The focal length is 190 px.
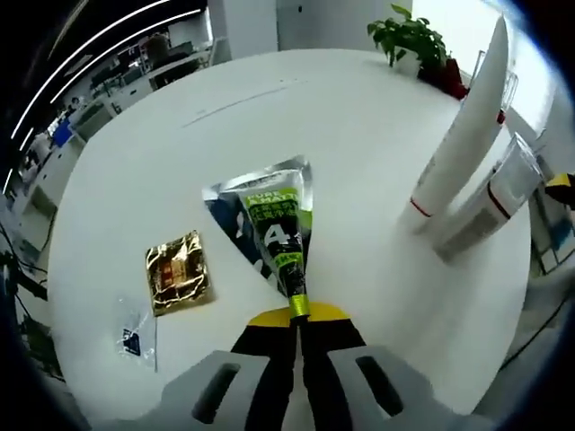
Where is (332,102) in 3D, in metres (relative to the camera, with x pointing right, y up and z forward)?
(0.073, 0.199, 0.289)

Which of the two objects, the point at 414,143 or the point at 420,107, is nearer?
the point at 414,143

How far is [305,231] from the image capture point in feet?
0.502

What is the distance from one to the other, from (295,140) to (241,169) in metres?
0.077

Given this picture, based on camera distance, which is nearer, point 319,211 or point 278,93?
point 319,211

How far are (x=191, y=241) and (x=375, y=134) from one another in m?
0.263

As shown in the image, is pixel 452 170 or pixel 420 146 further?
pixel 420 146

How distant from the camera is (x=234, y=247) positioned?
149 mm

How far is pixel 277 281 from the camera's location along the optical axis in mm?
133

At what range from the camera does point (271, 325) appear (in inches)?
3.27

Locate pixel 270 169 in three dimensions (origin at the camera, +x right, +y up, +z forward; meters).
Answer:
(-0.022, 0.048, 0.195)

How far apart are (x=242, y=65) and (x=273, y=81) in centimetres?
32.7

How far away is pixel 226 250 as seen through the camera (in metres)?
0.147

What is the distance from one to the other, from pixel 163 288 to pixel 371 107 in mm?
398

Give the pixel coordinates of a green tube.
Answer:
[274,224]

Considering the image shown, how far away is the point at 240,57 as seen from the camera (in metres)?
1.859

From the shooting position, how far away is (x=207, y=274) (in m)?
0.137

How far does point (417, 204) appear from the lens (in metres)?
0.124
